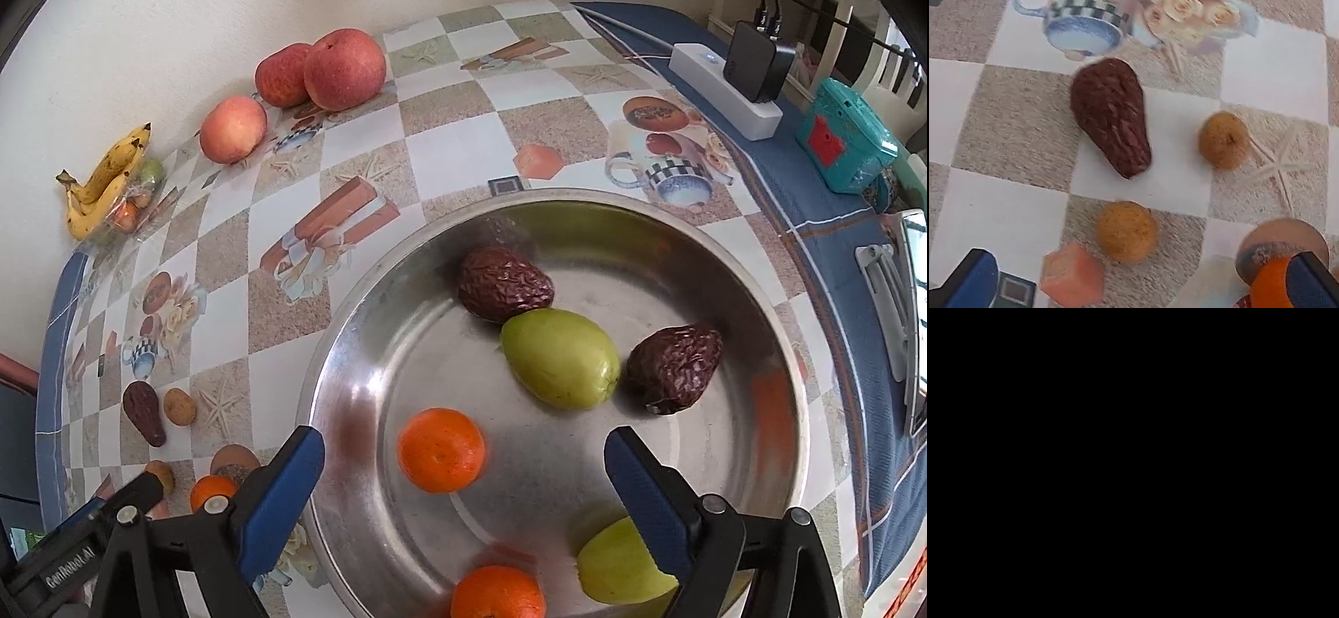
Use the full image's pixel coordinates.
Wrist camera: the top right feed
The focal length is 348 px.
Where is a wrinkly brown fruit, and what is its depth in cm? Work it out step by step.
Location: (1111, 117)
Opposite edges: (1092, 63), (1138, 174)
Span in the image = sqrt((1138 - 1092)^2 + (174 - 63)^2) = 120 px
Actual span: about 5.3 cm
Depth = focal length * actual span / span in the image = 348 * 5.3 / 120 = 15.4 cm
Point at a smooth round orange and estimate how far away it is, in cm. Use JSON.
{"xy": [1269, 298], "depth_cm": 13.1}
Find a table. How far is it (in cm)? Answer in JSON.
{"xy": [1275, 46], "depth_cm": 19.0}
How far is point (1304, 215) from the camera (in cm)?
16.6
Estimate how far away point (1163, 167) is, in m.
0.170
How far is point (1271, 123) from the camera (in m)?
0.179
